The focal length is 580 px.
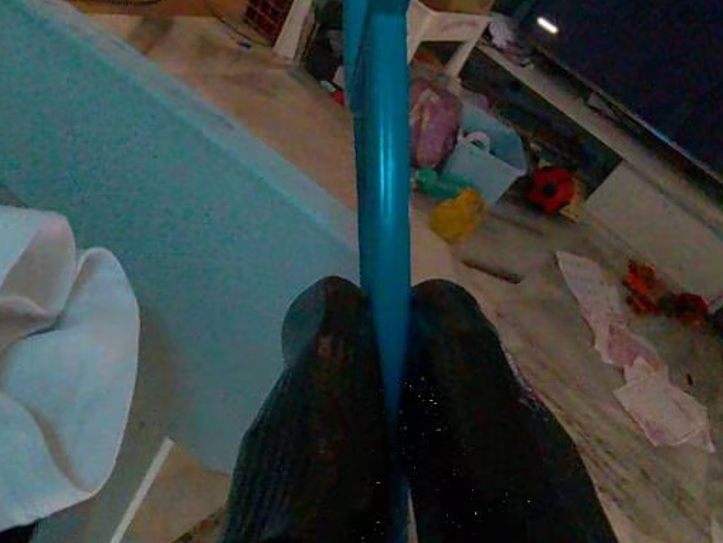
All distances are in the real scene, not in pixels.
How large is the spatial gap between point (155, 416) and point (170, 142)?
6.71 inches

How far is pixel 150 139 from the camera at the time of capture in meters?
0.275

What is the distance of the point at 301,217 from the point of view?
10.49 inches

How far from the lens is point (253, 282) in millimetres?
283

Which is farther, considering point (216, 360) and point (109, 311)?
point (216, 360)

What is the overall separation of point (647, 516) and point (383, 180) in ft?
4.457

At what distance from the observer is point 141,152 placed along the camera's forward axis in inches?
10.96

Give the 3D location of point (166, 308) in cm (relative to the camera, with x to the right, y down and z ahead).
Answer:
(-10.6, 2.0, 30.6)

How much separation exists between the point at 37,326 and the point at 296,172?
0.139 m

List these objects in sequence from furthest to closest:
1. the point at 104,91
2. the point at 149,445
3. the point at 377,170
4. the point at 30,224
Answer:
the point at 149,445 → the point at 104,91 → the point at 30,224 → the point at 377,170

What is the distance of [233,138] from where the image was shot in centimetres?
27.6

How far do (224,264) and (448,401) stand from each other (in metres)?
0.231

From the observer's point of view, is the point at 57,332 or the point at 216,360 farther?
the point at 216,360

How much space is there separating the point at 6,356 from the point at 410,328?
0.518 feet

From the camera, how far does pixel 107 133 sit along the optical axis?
28.1cm

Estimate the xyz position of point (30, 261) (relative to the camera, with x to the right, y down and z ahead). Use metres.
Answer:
(-0.117, -0.003, 0.197)

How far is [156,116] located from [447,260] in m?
1.275

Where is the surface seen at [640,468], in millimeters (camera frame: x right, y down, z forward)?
(621, 440, 1291)

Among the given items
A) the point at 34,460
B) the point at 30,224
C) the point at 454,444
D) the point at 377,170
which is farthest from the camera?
the point at 30,224

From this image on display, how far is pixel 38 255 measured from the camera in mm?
200

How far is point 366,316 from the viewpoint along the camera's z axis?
0.083 meters

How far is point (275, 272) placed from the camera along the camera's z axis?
0.908 ft

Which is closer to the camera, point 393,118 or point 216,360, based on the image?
point 393,118
